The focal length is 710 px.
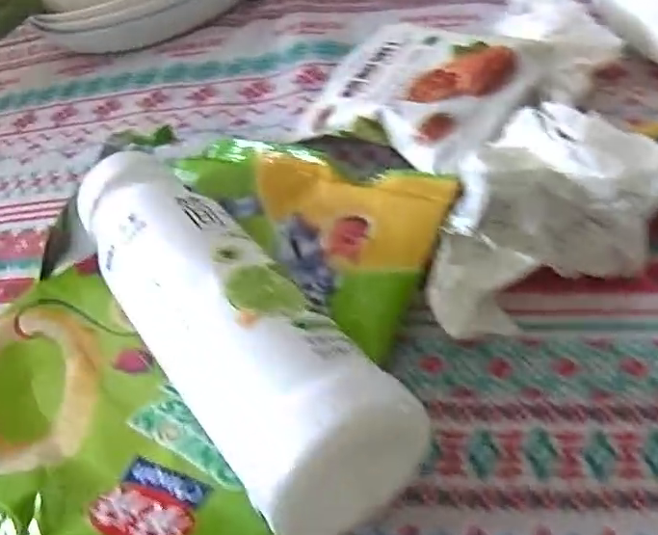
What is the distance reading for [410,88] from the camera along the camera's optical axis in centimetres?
27.4

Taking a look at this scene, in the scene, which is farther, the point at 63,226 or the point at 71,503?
the point at 63,226

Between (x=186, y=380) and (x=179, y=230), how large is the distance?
49 mm

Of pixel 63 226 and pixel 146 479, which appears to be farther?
pixel 63 226

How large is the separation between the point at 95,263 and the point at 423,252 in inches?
4.95

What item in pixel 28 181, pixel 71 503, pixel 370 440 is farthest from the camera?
pixel 28 181

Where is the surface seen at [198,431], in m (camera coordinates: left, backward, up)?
(0.040, -0.211, -0.048)

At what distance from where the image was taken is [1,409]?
22.2 cm

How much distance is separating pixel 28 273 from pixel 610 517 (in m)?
0.25

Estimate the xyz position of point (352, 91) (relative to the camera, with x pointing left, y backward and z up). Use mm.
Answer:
(-9, -292, 73)

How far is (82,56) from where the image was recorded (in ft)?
1.39

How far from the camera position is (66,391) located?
22.6 cm

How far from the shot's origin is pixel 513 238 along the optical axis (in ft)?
0.71

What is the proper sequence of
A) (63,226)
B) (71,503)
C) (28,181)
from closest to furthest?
(71,503), (63,226), (28,181)

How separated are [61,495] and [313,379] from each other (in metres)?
0.09

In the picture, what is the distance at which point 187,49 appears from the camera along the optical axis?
0.40 metres

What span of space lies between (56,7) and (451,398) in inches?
12.66

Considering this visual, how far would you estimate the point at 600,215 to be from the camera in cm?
21.5

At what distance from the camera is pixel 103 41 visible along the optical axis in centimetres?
39.3

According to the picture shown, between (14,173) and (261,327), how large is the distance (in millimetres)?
232

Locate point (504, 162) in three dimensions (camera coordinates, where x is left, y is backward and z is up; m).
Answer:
(-0.055, -0.224, 0.034)

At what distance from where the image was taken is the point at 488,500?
19.6 centimetres
